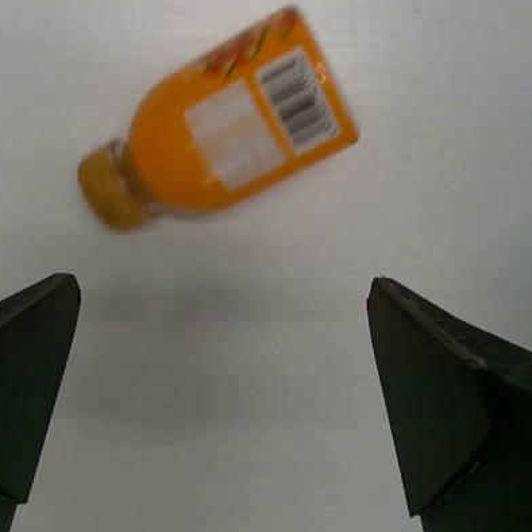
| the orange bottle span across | 2.2 in |
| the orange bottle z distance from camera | 7.9 in |
